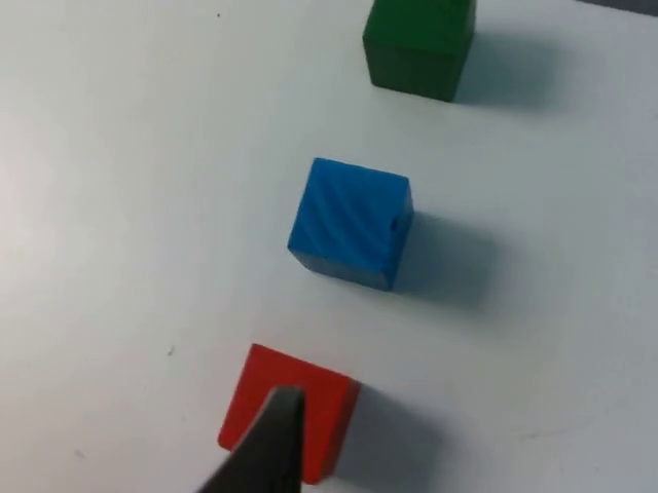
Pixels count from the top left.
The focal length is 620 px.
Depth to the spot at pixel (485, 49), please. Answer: 36.9 cm
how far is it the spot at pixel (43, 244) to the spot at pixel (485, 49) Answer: 28.7 cm
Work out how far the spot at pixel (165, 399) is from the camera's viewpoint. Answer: 34.5 cm
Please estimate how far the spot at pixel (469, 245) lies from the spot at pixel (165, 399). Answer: 18.6 cm
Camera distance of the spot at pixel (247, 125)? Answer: 38.1 cm
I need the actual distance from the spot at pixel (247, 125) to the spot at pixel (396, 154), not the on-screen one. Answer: 9.3 cm
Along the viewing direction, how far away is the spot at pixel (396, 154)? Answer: 36.1 cm
